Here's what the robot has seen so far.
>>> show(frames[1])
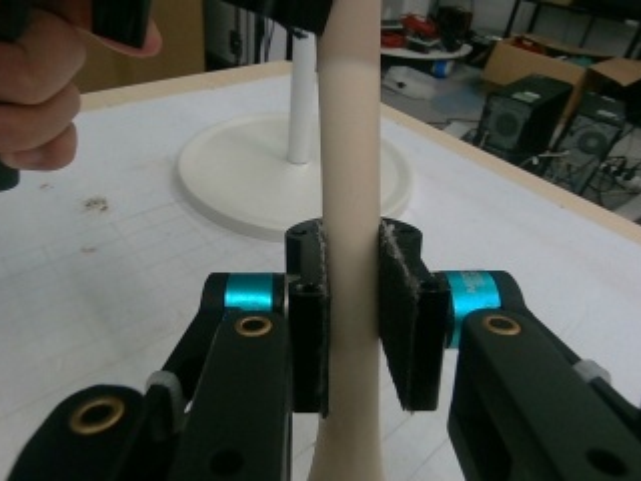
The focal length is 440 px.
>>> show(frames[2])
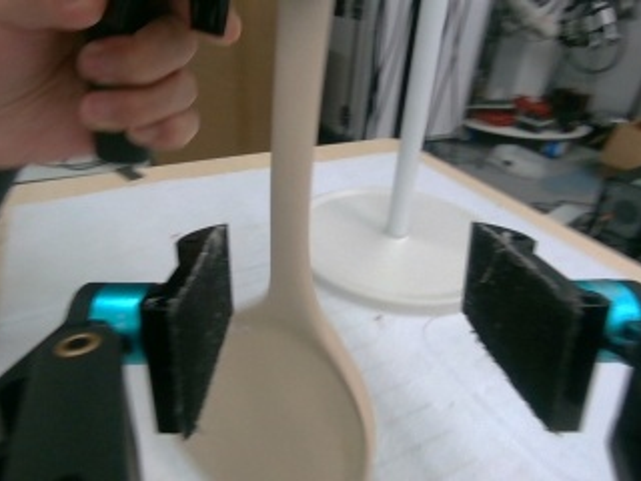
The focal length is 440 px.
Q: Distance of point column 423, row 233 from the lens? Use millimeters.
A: 430 millimetres
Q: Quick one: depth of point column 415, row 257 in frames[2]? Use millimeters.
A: 391 millimetres
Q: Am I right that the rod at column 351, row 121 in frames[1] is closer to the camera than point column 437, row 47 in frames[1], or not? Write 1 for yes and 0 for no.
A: 1
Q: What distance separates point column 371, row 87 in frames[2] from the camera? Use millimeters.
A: 1349 millimetres
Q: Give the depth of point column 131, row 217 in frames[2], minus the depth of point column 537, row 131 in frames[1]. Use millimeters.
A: -1181 millimetres
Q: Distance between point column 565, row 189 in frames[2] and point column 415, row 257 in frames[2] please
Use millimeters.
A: 2285 millimetres
